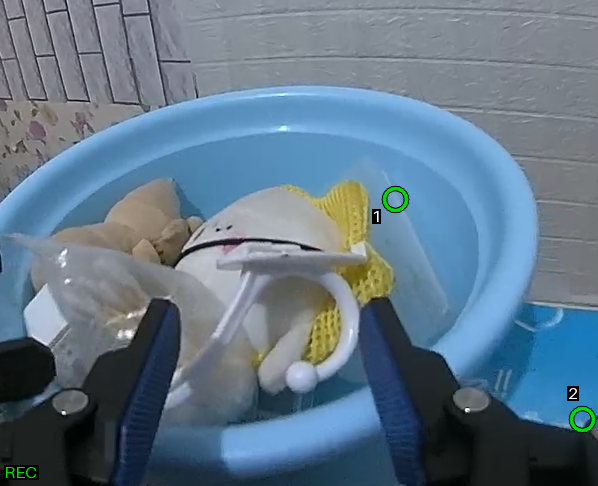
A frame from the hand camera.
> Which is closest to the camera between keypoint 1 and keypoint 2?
keypoint 2
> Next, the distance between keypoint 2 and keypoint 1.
15.7 cm
